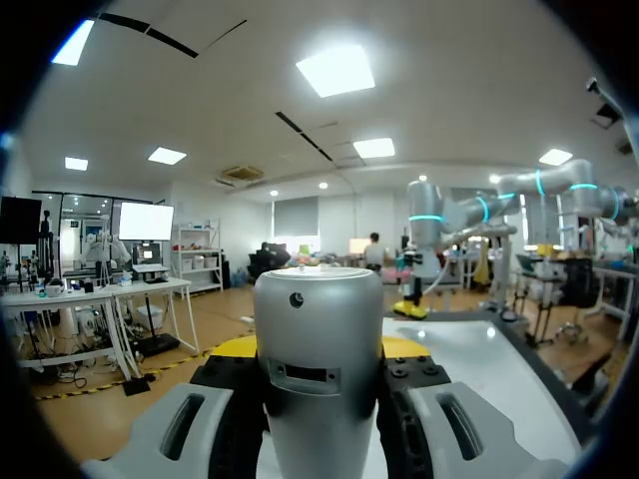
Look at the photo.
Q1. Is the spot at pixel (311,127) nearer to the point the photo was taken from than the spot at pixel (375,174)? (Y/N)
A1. Y

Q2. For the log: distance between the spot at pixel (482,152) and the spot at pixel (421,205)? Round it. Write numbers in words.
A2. three hundred sixty centimetres

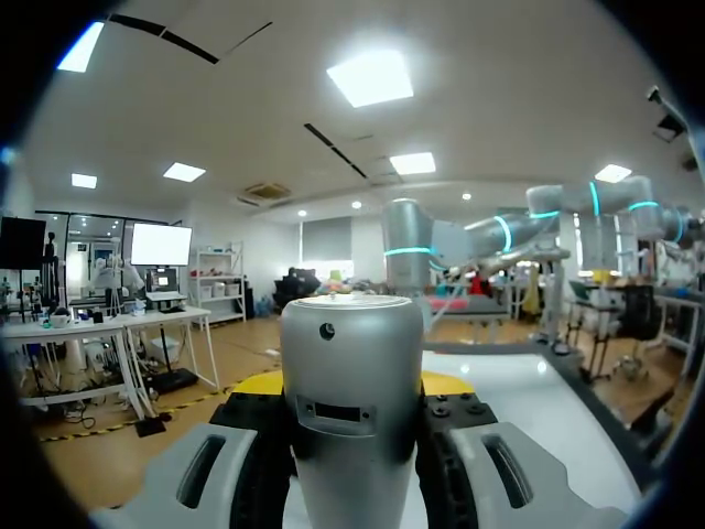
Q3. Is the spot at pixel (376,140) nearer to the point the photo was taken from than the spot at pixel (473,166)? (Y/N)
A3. Y

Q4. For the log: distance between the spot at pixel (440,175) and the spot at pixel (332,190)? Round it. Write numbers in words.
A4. two hundred four centimetres

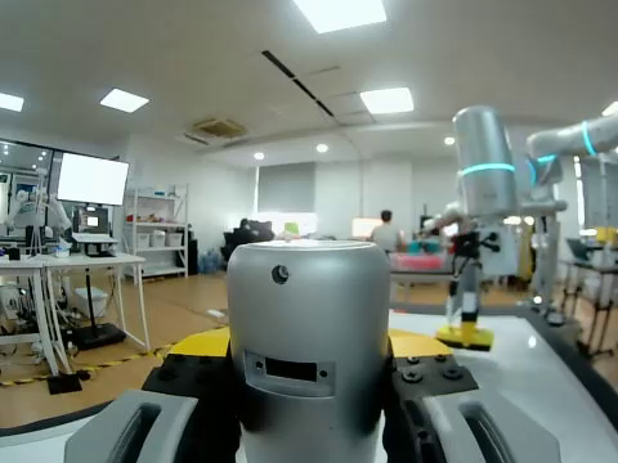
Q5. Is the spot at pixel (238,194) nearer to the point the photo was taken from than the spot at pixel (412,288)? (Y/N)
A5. N

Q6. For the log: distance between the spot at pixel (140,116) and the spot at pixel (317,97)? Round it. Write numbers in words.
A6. two hundred seventy-one centimetres

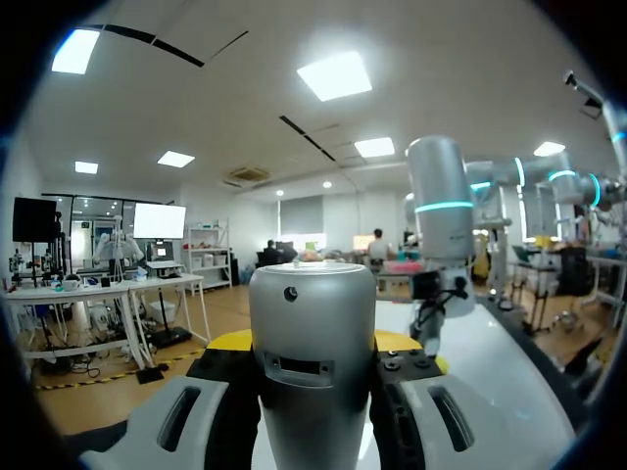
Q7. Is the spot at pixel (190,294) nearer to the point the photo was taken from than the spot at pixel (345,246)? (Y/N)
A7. Y

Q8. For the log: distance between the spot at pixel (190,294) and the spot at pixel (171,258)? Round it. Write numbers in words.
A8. two hundred forty-one centimetres

